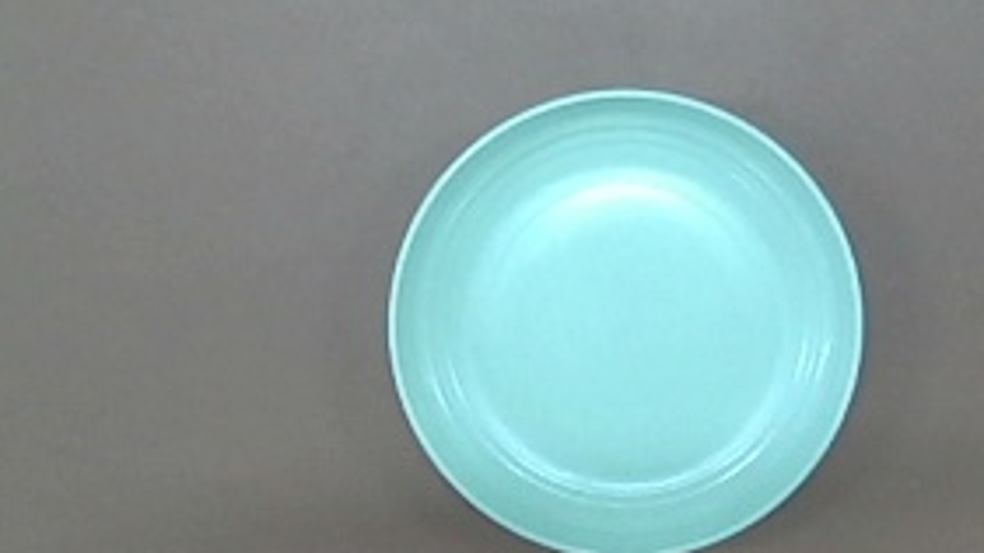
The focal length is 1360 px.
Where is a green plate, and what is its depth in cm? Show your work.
Position in the image: (621, 281)
Opposite edges: (390, 325), (859, 325)
Size in pixels = 859 − 390 = 469 px
Actual size ≈ 19.6 cm
Depth = focal length × actual size / size in pixels = 1360 × 19.6 / 469 = 56.8 cm
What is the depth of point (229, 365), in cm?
59.5
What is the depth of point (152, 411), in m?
0.597
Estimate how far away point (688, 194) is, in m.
0.576
